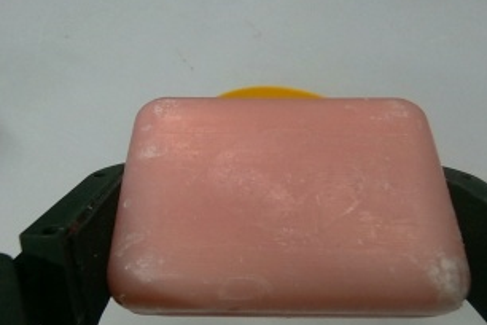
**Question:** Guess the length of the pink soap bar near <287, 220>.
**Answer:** 70 mm

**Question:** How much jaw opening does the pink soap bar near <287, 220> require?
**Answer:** 48 mm

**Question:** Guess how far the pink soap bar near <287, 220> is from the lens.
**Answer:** 70 mm

